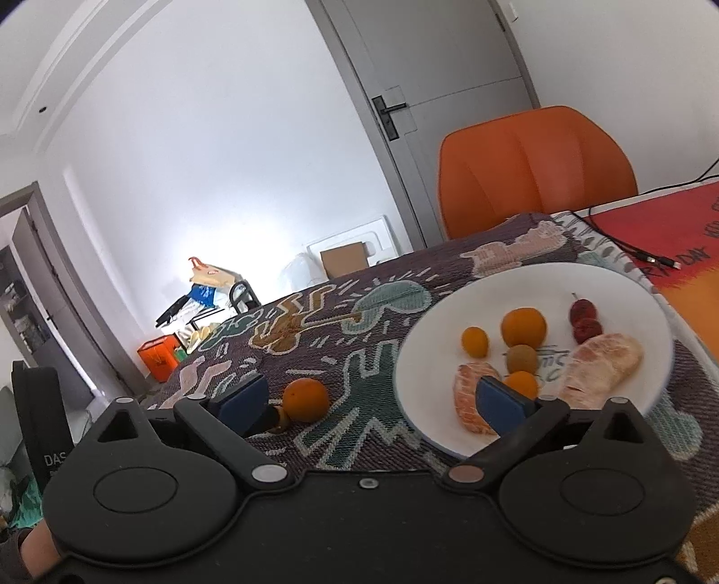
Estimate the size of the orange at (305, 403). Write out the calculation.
Physical span ≈ 4.0 cm
Edge pixels: (304, 423), (307, 377)
Span in the image = √((307 − 304)² + (423 − 377)²) = 46 px
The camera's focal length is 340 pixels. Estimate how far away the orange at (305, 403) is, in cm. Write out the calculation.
Depth = focal length × physical span / span in the image = 340 × 4.0 / 46 = 29.6 cm
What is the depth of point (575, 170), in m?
0.617
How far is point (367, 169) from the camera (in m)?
1.608
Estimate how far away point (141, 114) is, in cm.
151.1
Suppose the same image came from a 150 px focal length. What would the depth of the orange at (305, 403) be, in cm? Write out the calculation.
Depth = focal length × physical span / span in the image = 150 × 4.0 / 46 = 13.0 cm
